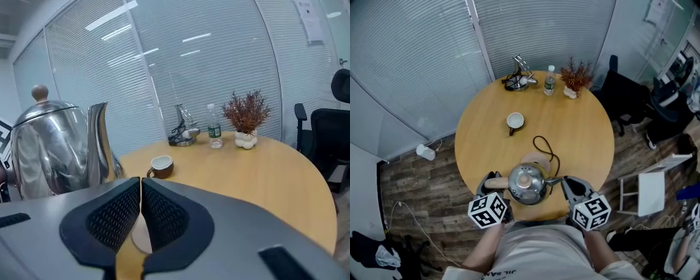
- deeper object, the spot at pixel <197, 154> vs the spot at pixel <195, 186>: The spot at pixel <197, 154>.
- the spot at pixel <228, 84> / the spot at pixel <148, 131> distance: 30 inches.
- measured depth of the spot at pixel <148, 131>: 42 inches.
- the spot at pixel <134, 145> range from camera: 45 inches.
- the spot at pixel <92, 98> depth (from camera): 38 inches.
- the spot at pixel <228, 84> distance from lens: 35 inches.
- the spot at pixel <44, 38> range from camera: 25 inches.
